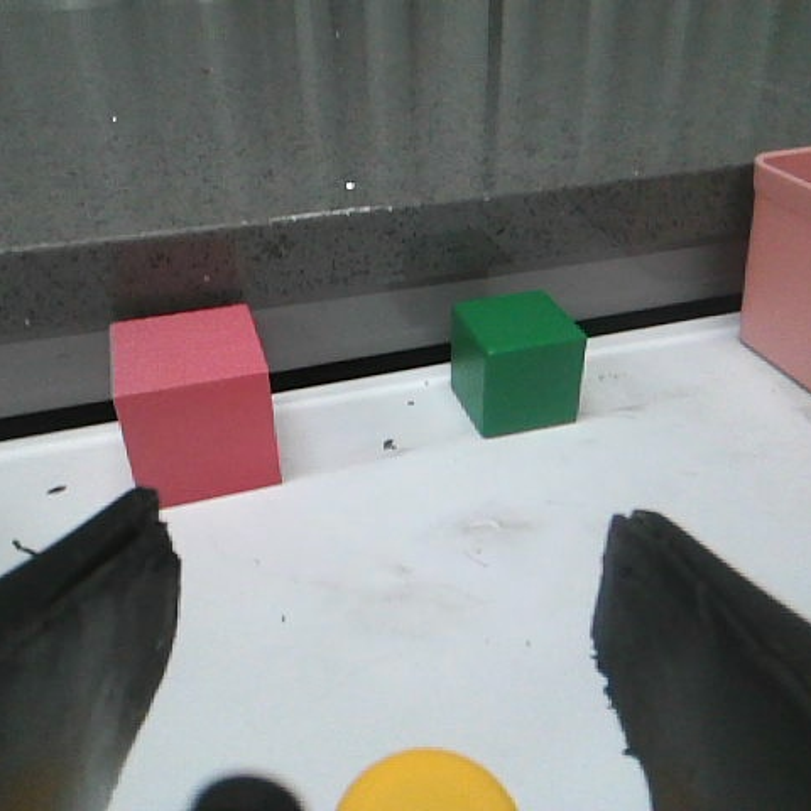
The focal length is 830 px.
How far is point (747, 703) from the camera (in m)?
0.079
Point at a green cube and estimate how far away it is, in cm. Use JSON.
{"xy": [516, 345], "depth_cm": 36.6}
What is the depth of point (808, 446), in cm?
38.0
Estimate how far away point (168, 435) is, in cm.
32.8
